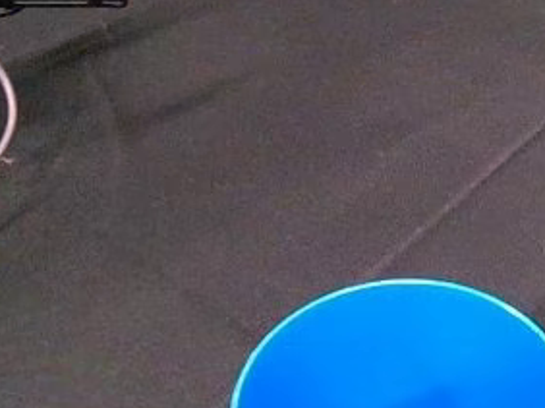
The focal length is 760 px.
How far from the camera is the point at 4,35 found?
1.591ft

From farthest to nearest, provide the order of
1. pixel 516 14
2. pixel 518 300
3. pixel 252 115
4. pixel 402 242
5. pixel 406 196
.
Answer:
pixel 516 14 → pixel 252 115 → pixel 406 196 → pixel 402 242 → pixel 518 300

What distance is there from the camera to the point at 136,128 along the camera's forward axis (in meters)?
0.383

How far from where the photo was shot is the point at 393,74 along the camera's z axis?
15.18 inches

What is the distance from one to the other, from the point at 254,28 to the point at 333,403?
31.0 centimetres

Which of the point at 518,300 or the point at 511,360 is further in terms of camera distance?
the point at 518,300

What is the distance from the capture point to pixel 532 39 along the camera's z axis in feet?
1.280

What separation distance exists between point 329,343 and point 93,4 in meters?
0.181

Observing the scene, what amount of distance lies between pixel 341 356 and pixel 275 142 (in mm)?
195

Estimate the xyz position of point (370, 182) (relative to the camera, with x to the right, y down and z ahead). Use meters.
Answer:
(0.042, -0.009, 0.322)

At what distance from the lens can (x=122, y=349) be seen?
0.274 metres

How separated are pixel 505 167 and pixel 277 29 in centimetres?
18.0

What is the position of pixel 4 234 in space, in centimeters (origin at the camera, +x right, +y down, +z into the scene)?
(-11.2, 1.3, 33.4)

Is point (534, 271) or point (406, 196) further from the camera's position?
point (406, 196)

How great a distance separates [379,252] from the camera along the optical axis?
0.949 feet

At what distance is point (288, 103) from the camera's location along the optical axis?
1.244ft

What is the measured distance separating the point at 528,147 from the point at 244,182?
125mm

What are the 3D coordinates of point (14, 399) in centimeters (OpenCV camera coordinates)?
(-8.5, 6.5, 26.5)

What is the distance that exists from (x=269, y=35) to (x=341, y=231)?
175 millimetres

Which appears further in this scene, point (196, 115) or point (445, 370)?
point (196, 115)

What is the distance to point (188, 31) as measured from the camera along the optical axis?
1.494 feet

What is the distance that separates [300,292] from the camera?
0.280 meters

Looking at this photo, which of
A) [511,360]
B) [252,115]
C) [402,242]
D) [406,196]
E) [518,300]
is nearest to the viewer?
[511,360]
